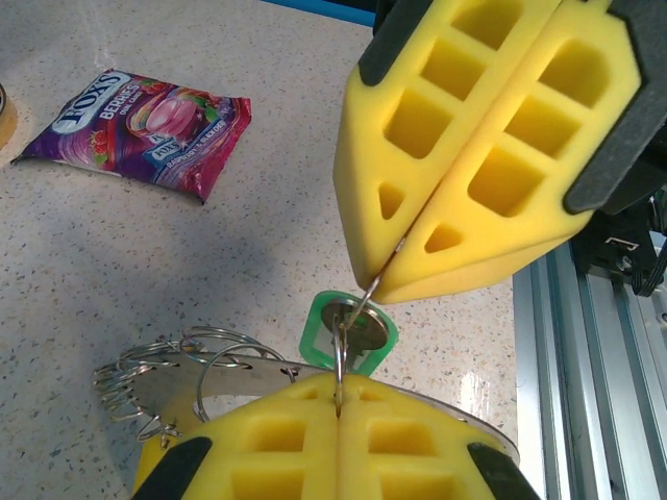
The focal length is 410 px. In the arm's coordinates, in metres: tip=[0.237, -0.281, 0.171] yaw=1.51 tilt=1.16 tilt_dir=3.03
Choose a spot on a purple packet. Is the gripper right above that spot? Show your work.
Purple packet: at (165, 134)
Where the gripper would land: (303, 499)
Gap right in the image ≈ -0.133 m
Gap up in the image ≈ 0.252 m
Image right, in the arm's axes = (cos(yaw), sin(yaw)) = (cos(1.51), sin(1.51)) = (0.061, 0.998)
Image up, in the arm's axes = (-sin(yaw), cos(yaw)) = (-0.998, 0.061)
Move = gap right × image right + gap up × image up = -0.133 × (0.061, 0.998) + 0.252 × (-0.998, 0.061) = (-0.260, -0.117) m
Goal = tip + move = (0.237, -0.281) + (-0.260, -0.117) = (-0.023, -0.398) m
Length of the move = √((-0.260)² + (-0.117)²) = 0.285 m
Lined up (within 0.02 m)? 0.285 ≥ 0.02, so no
